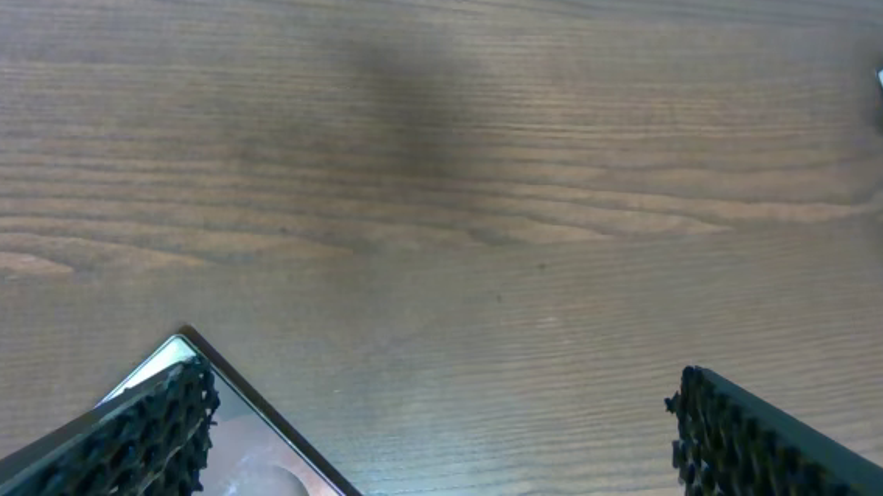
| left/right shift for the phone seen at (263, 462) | 0.11 meters to the left |
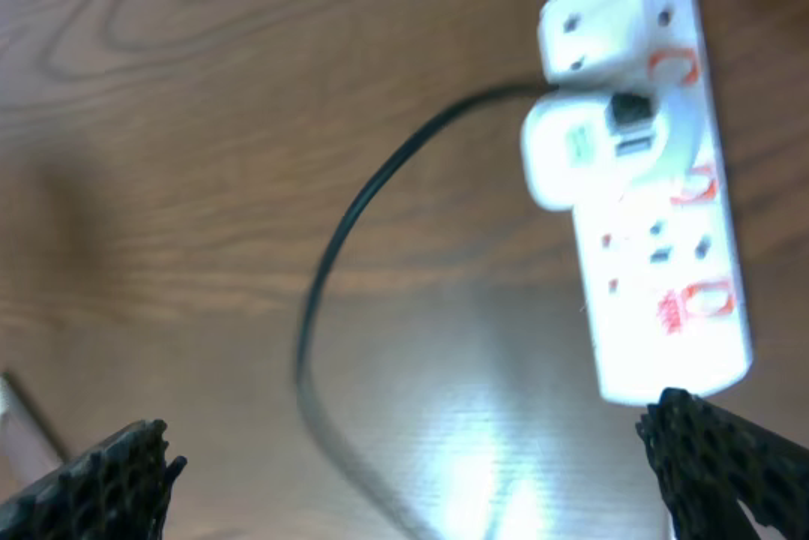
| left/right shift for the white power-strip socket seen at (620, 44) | 0.11 meters to the right |
